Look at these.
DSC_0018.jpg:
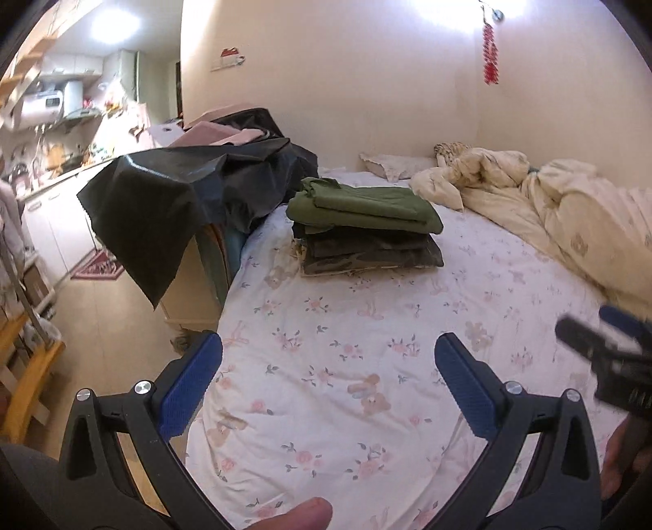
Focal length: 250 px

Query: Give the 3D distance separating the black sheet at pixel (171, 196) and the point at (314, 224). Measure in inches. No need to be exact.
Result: 11 inches.
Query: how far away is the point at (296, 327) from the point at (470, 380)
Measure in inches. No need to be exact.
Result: 14 inches.
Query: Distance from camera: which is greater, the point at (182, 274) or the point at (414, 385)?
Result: The point at (182, 274).
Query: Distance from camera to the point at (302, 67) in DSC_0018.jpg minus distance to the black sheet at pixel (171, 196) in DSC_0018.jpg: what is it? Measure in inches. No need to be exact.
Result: 28 inches.
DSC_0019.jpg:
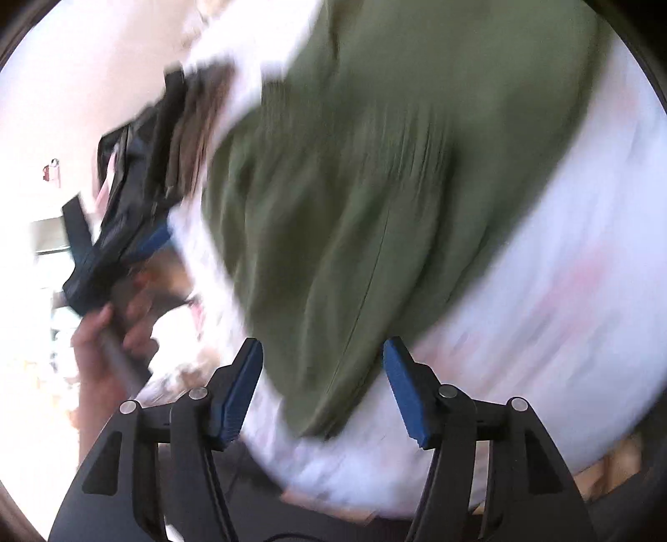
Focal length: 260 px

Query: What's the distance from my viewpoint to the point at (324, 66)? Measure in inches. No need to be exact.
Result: 8 inches.
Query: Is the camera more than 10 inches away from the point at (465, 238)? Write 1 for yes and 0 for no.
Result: 0
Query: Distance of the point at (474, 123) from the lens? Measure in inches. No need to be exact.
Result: 5 inches.
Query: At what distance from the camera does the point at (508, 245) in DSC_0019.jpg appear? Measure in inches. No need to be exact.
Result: 5 inches.
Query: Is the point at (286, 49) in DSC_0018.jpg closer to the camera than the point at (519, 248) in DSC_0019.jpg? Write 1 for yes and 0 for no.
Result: 0
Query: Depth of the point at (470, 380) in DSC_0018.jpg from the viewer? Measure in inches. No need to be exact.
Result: 3 inches.
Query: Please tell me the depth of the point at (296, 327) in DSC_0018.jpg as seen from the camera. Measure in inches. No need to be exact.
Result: 16 inches.
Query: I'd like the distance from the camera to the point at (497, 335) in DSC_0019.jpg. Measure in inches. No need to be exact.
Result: 6 inches.
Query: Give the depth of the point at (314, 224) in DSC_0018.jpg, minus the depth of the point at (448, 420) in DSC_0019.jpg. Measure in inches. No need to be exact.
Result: 16 inches.
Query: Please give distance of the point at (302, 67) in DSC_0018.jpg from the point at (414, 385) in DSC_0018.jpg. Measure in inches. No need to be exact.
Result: 60 inches.
